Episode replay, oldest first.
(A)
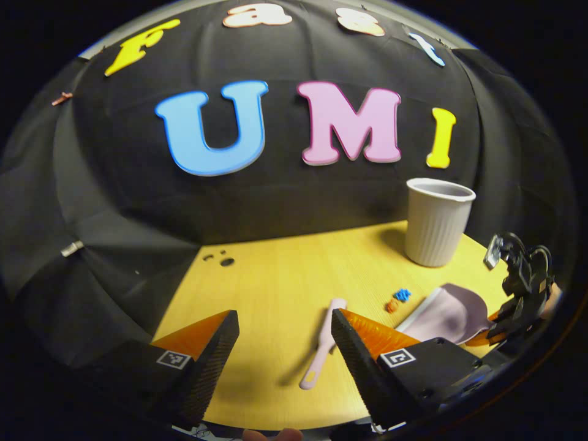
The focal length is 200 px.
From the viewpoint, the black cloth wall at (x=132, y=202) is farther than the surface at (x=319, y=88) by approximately 7.1cm.
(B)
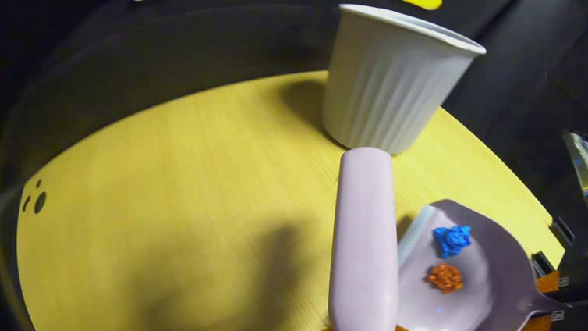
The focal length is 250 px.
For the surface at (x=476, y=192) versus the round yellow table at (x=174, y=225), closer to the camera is the round yellow table at (x=174, y=225).
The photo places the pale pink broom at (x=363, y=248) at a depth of 10.3cm.
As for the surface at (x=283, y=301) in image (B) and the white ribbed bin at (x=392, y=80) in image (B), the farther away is the white ribbed bin at (x=392, y=80) in image (B).
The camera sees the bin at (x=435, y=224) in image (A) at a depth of 42.4cm.
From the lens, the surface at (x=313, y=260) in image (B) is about 22.3cm away.
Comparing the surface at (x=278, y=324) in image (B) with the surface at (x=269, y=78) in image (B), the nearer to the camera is the surface at (x=278, y=324) in image (B).
